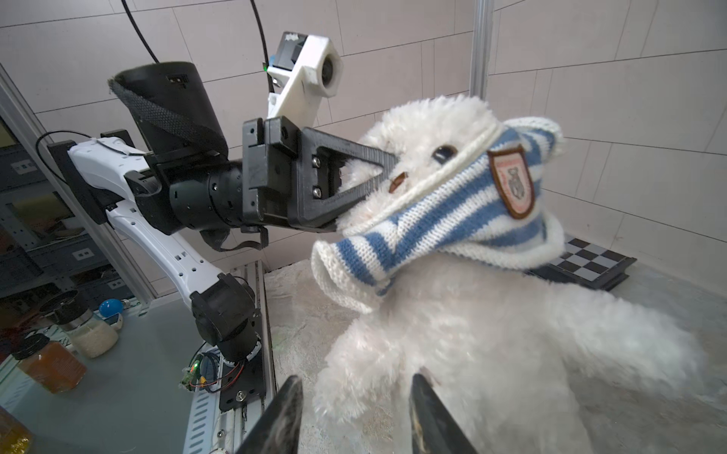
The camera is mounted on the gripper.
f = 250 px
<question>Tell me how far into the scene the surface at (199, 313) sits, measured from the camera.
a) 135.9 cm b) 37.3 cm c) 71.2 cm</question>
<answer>b) 37.3 cm</answer>
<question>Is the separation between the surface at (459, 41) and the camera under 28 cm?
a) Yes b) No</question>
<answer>b) No</answer>
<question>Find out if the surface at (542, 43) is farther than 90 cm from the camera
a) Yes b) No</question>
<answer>b) No</answer>
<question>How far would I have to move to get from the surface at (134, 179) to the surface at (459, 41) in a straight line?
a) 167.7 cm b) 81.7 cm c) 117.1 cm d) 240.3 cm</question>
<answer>b) 81.7 cm</answer>
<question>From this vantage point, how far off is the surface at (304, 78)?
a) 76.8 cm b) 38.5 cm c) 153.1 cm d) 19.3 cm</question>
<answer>d) 19.3 cm</answer>
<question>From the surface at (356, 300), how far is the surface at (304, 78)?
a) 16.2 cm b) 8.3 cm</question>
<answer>a) 16.2 cm</answer>
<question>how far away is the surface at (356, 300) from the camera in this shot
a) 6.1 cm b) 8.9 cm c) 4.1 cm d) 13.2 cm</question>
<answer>d) 13.2 cm</answer>
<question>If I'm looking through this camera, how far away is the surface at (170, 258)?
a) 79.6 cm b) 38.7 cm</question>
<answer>b) 38.7 cm</answer>
